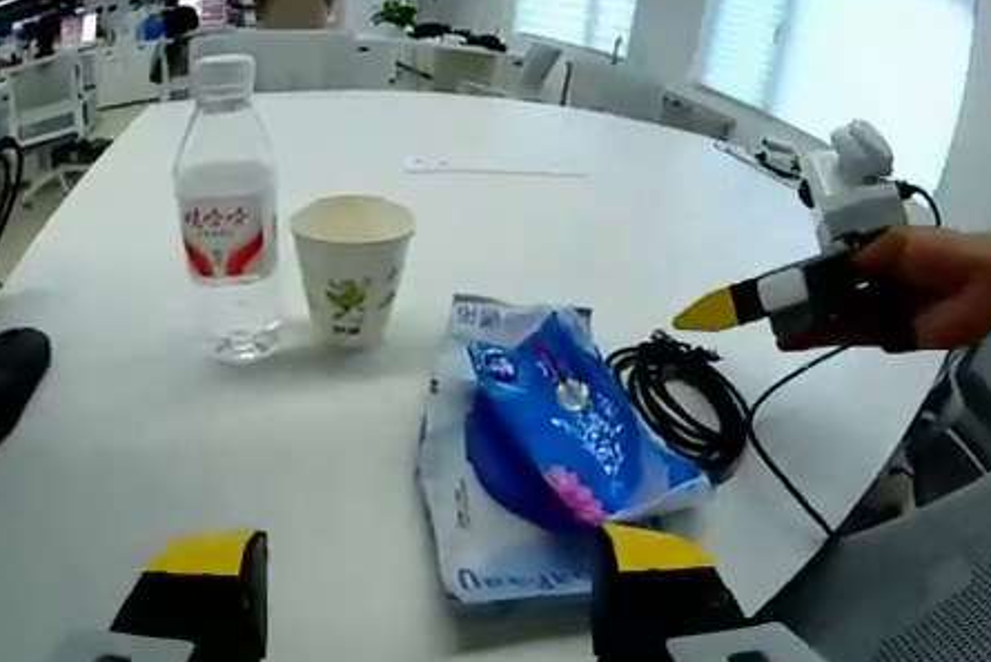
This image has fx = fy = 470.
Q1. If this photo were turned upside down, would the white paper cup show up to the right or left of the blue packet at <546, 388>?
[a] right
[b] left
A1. a

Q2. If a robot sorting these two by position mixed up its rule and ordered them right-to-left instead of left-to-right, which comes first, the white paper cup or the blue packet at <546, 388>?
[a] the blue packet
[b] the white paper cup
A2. a

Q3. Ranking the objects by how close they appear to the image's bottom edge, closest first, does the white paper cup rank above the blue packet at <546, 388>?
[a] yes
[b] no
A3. b

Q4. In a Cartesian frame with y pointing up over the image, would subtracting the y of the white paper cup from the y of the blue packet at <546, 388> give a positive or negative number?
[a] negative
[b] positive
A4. a

